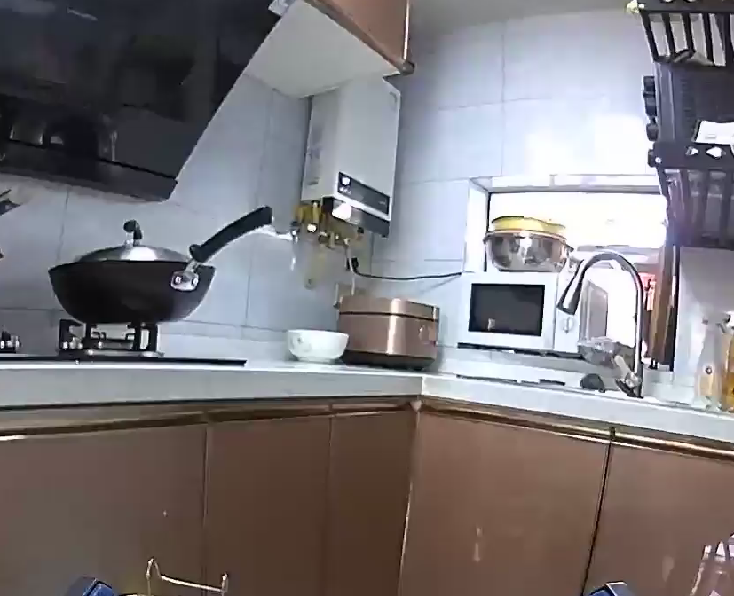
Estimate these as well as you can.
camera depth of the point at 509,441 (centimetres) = 110.3
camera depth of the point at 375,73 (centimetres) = 151.1
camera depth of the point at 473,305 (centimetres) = 178.6
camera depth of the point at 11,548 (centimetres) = 48.3
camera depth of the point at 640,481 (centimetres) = 93.1
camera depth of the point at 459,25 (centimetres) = 201.1
